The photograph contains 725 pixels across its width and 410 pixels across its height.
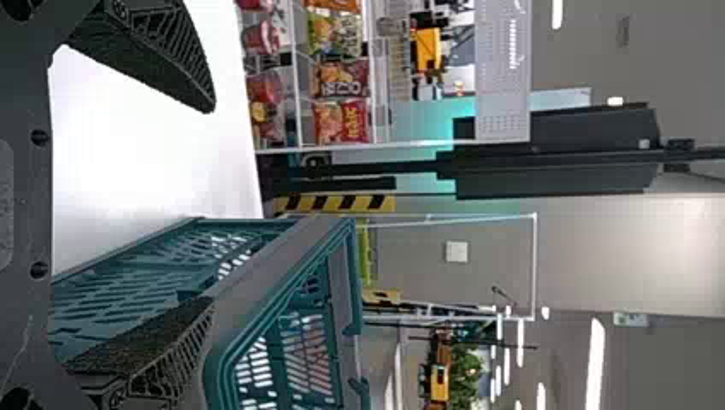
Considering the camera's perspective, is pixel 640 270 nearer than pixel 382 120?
No

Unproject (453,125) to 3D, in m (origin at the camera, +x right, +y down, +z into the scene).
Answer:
(0.378, -0.323, 1.533)

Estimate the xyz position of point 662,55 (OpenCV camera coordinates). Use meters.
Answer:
(2.358, -1.166, 2.884)

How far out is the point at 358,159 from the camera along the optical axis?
2302 millimetres

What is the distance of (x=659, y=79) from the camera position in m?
2.93

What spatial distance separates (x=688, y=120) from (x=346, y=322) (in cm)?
322.7

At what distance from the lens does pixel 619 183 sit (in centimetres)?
138.5

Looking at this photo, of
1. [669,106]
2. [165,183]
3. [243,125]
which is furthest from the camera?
[669,106]

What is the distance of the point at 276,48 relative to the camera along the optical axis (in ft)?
4.87

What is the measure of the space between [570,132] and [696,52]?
2095 millimetres

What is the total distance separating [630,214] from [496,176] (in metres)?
1.07

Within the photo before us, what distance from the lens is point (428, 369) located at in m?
7.94

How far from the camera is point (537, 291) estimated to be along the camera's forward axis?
86.65 inches

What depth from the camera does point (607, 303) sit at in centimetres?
211.0

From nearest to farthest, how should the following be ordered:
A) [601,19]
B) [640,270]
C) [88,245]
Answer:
[88,245]
[640,270]
[601,19]

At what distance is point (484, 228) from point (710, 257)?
1.15 meters

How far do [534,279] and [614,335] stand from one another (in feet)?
7.47

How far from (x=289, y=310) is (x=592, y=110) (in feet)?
4.58

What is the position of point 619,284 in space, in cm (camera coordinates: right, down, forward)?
(145.1, 45.7, 207.0)

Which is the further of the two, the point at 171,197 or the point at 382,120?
the point at 382,120

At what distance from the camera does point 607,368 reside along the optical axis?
3.64 m

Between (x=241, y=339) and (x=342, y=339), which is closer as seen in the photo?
(x=241, y=339)

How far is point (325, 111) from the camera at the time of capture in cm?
144.7
